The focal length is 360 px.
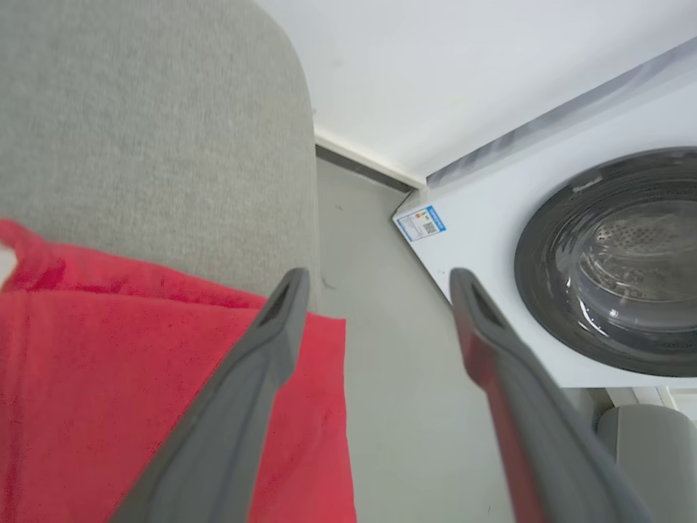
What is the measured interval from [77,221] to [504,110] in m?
0.72

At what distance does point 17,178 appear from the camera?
0.16 meters

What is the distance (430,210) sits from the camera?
79.0 centimetres

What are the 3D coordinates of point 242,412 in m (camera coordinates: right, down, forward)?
(-0.020, 0.028, 0.068)

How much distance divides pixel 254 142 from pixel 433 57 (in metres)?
0.44

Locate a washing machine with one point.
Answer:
(674,262)

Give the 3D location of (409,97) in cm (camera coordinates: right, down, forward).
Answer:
(11.3, -30.1, 64.0)

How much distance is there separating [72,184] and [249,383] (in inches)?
6.37

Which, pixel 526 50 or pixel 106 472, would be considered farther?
pixel 526 50

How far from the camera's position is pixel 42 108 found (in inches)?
6.79

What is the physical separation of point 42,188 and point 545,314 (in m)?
0.84

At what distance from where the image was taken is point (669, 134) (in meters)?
0.45

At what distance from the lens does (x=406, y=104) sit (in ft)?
2.15

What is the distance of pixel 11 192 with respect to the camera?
0.515 ft

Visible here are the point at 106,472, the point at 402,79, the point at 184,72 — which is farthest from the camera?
the point at 402,79

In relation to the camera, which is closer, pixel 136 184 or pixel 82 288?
pixel 82 288

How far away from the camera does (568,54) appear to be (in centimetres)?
55.5

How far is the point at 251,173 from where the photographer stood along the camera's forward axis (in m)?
0.25
